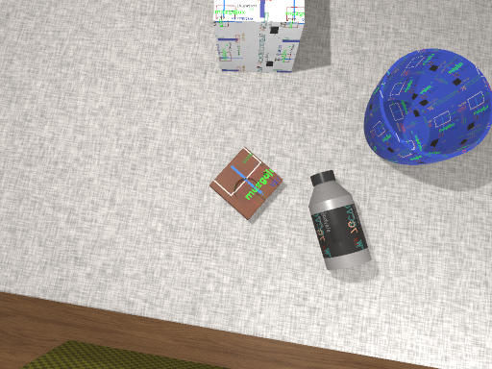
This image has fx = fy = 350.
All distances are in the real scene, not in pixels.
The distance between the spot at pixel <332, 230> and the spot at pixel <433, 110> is 8.9 inches.
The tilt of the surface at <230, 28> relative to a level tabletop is 90°.
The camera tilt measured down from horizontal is 81°.
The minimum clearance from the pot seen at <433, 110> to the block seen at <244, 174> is 4.8 inches.
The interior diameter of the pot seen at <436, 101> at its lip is 4.7 inches.
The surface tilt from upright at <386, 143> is 4°.
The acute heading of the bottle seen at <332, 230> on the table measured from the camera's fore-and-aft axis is 15°.
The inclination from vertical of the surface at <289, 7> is 90°.
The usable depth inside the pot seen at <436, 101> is 3.9 inches.
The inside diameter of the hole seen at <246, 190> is 1.3 inches.
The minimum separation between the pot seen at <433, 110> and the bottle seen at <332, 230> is 2.4 inches.
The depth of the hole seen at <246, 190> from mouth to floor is 0.3 inches.
